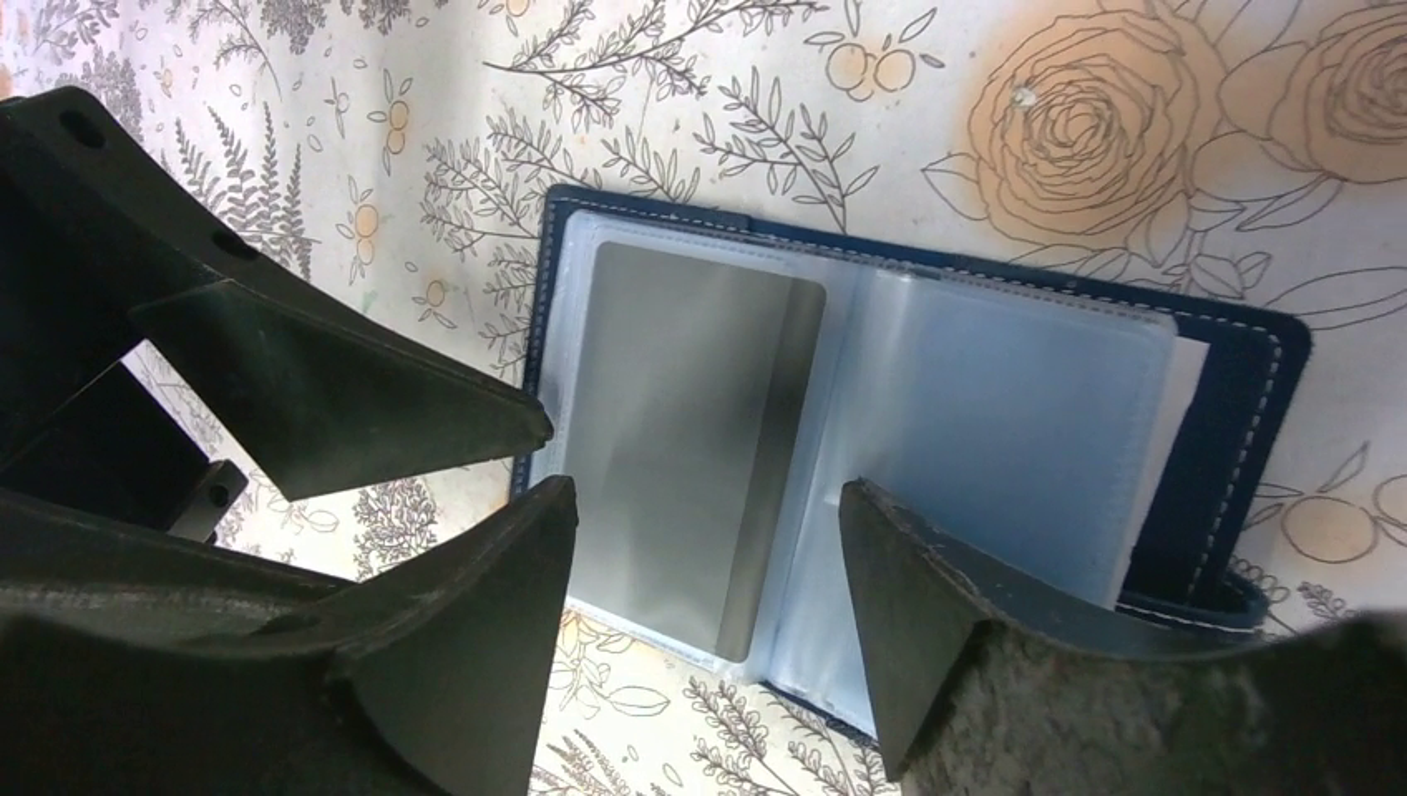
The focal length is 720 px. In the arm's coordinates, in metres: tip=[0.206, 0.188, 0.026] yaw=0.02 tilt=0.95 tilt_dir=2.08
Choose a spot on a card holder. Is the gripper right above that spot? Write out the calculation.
Card holder: pixel (769, 360)
Going straight down, the gripper lands at: (722, 489)
Offset right in the image ~ 0.012 m
Offset up in the image ~ 0.028 m
Image right, in the arm's axes = (cos(yaw), sin(yaw)) = (cos(0.02), sin(0.02)) = (1.000, 0.020)
Image up, in the arm's axes = (-sin(yaw), cos(yaw)) = (-0.020, 1.000)
Move = offset right * image right + offset up * image up = 0.012 * (1.000, 0.020) + 0.028 * (-0.020, 1.000) = (0.011, 0.028) m
Goal = tip + move = (0.206, 0.188) + (0.011, 0.028) = (0.217, 0.216) m
Distance to move = sqrt(0.011**2 + 0.028**2) = 0.030 m
Lined up (within 0.02 m)? 0.030 >= 0.02, so no
